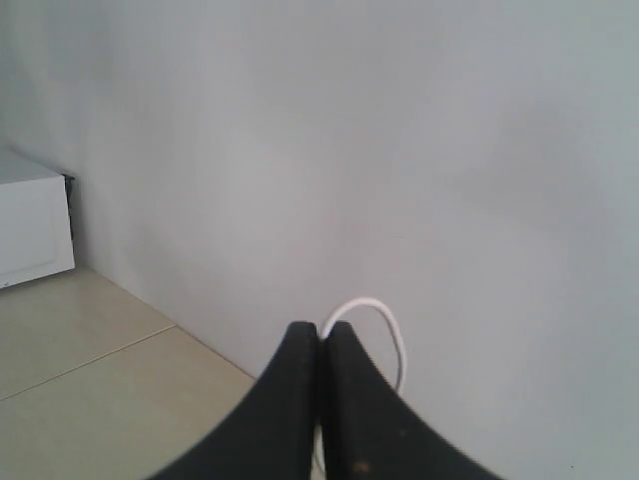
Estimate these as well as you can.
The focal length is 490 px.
Of the point at (409, 151) and the point at (612, 151), the camera is closer to the point at (612, 151).
The distance between the lens and the point at (601, 359) is 48.2 cm.
Comparing the point at (289, 292) with the point at (587, 246), the nearer to the camera is the point at (587, 246).
The point at (547, 442) appears at a camera distance of 54.1 cm.
Measured from the camera, the point at (626, 354) is 46.5 cm away.
